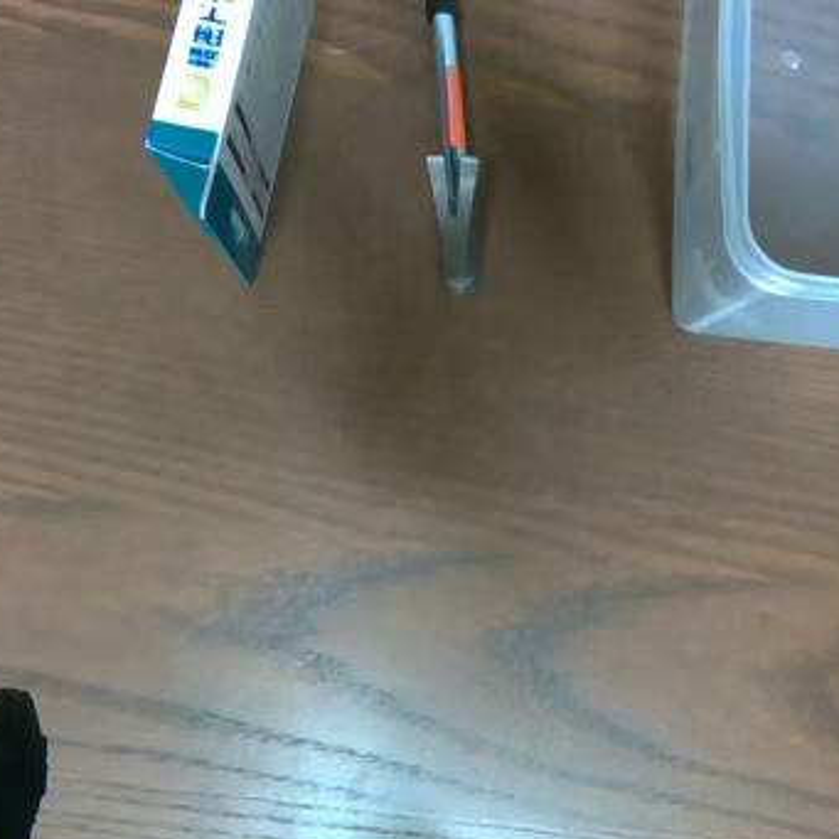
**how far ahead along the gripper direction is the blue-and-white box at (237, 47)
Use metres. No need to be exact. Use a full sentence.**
The blue-and-white box at (237, 47) lies ahead of the gripper tips, along the gripper axis, by 0.20 metres.

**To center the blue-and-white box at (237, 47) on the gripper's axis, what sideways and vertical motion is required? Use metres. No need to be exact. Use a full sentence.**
The alignment correction needed for the blue-and-white box at (237, 47) in the gripper frame is 0.07 metres to the left and 0.07 metres up.

